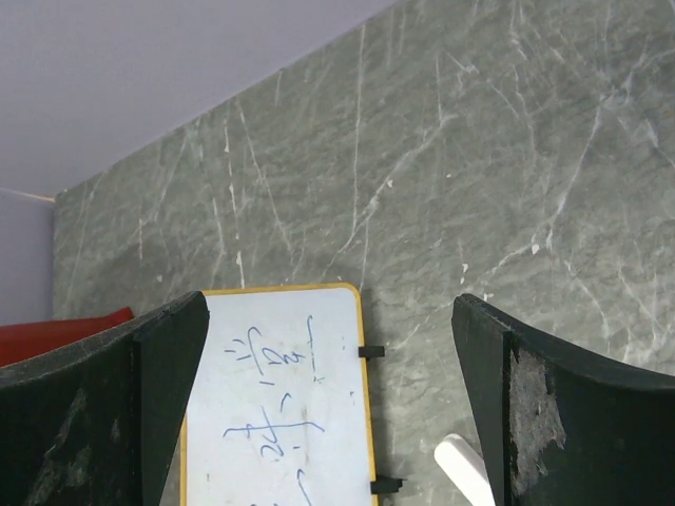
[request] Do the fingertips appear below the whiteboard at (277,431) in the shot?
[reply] no
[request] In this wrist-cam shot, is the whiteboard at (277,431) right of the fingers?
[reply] no
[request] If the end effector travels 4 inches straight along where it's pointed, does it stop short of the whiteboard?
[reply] no
